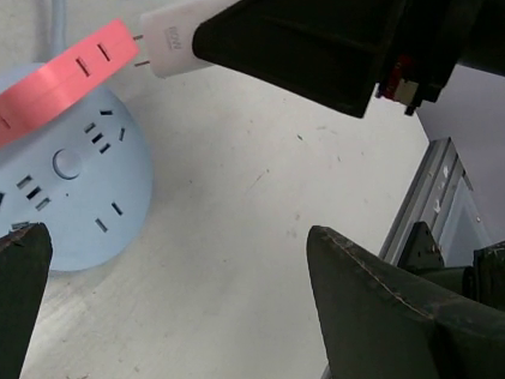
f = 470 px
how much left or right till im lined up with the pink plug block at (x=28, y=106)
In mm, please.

The left/right displacement of the pink plug block at (x=28, y=106) relative to the tool tip is 51 millimeters to the left.

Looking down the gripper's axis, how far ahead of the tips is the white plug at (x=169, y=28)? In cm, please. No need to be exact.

Counting only the direction the gripper points, the white plug at (x=169, y=28) is ahead of the jaw tips by 10 centimeters.

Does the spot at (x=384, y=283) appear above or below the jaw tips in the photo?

In the photo, the spot at (x=384, y=283) is below the jaw tips.

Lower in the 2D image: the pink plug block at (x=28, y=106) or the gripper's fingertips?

The gripper's fingertips are lower in the 2D image.

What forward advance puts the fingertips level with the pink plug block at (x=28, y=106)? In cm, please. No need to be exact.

Counting only the direction the gripper points, the pink plug block at (x=28, y=106) is ahead of the jaw tips by 4 centimeters.

